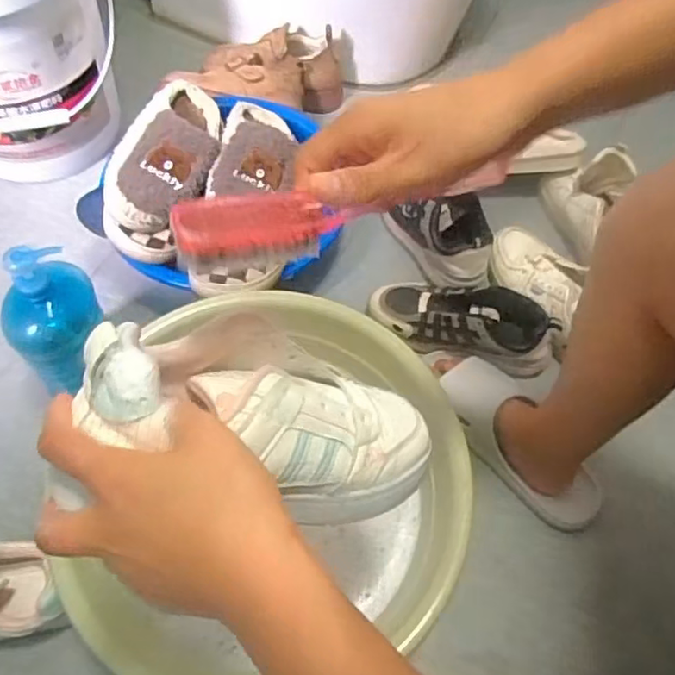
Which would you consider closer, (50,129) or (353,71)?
(50,129)

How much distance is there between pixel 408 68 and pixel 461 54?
0.346 ft

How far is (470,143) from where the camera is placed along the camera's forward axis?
12.06 inches

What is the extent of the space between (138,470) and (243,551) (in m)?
0.063

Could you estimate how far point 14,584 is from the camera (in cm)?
64.9

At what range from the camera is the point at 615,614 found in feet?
2.330

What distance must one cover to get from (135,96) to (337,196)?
38.43 inches

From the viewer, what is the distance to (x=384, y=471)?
0.395 meters

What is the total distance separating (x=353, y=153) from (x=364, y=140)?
1.1 centimetres

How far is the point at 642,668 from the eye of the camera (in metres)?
0.686

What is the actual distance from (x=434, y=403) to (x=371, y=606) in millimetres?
210

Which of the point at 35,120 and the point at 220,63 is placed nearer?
the point at 35,120

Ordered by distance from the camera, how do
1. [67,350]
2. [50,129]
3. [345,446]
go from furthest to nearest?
[50,129] > [67,350] > [345,446]

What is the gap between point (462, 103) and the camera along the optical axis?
0.306m

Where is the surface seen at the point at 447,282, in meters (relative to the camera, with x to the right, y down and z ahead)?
(0.152, -0.077, 0.873)

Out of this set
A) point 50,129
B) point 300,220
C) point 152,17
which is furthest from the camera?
point 152,17

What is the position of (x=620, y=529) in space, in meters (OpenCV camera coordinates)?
(0.328, 0.223, 0.752)

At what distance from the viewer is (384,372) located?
0.685m

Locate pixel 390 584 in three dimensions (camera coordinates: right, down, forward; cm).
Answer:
(5.1, 24.2, 62.0)

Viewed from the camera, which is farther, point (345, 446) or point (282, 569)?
point (345, 446)

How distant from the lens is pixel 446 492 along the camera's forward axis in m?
0.629

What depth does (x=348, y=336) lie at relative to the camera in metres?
0.687

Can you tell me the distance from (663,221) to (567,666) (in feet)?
1.634
